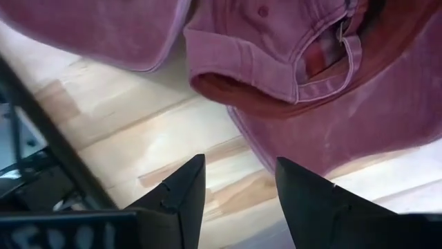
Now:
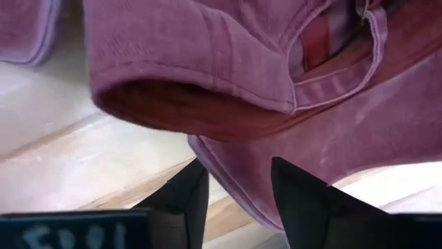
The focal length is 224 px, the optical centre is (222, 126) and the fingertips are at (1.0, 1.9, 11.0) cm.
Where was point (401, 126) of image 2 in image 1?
[386, 116]
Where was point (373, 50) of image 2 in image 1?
[348, 62]
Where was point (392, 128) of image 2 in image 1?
[380, 119]
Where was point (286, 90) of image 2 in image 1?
[291, 88]
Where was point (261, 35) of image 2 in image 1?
[275, 54]
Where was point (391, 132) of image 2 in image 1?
[379, 122]
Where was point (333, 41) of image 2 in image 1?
[327, 57]
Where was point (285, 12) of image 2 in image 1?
[292, 40]
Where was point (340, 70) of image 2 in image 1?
[332, 77]
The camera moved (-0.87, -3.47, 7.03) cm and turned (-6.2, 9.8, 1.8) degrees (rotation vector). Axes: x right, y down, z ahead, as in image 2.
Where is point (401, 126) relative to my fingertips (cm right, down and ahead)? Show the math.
Match in image 1: (386, 116)
Lens distortion: small
With the camera's turn undone = (386, 116) rotated by (6.2, -9.8, -1.8) degrees = (334, 90)
Shift in x = 334 - 401 = -67 px
Pixels from centre = 334 - 222 = 112 px
Depth = (focal length × move right - pixels from centre × move ahead) / shift = (224 × (-0.87) - 112 × 7.03) / (-67) = (-194.88 - 787.36) / (-67) = -982.24 / (-67) = 14.7 cm
Right of the camera ≈ 11.9 cm
Down from the camera ≈ 0.0 cm
From the fingertips = (right, down, depth) - fingertips = (11.9, 0.0, 14.7) - (1.0, 1.9, 11.0) = (10.9, -1.9, 3.7) cm
If I closed now, would that point be between the fingertips? no
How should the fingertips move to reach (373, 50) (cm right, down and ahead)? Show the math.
Match in image 1: (348, 62)
Lens distortion: small
With the camera's turn undone = (348, 62) rotated by (6.2, -9.8, -1.8) degrees = (303, 38)
Shift in x = 303 - 373 = -70 px
Pixels from centre = 303 - 222 = 81 px
Depth = (focal length × move right - pixels from centre × move ahead) / shift = (224 × (-0.87) - 81 × 7.03) / (-70) = (-194.88 - 569.43) / (-70) = -764.31 / (-70) = 10.9 cm
Right of the camera = (x - centre x) × depth / focal length = (373 - 222) × 10.9 / 224 = 7.3 cm
Down from the camera = (y - centre y) × depth / focal length = (50 - 126) × 10.9 / 224 = -3.7 cm
From the fingertips = (right, down, depth) - fingertips = (7.3, -3.7, 10.9) - (1.0, 1.9, 11.0) = (6.3, -5.6, -0.1) cm
If I closed now, would that point be between the fingertips? no
